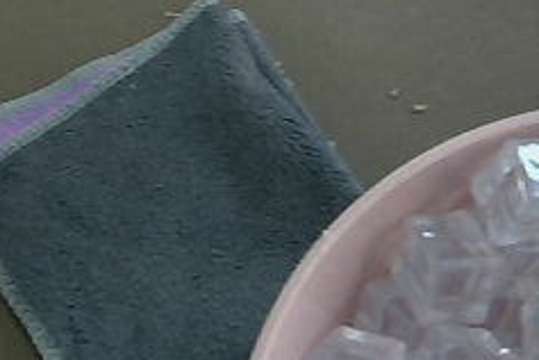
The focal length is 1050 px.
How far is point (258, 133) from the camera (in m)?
0.366
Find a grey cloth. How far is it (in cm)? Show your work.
Location: (137, 201)
Endpoints: (13, 312), (305, 115)
Apparent span = √((305 − 13)² + (312 − 115)²) = 352 px
True span ≈ 12.3 cm
Distance = focal length × true span ÷ apparent span = 1050 × 12.3 ÷ 352 = 36.7 cm
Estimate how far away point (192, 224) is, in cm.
36.5
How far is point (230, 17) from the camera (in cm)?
39.4
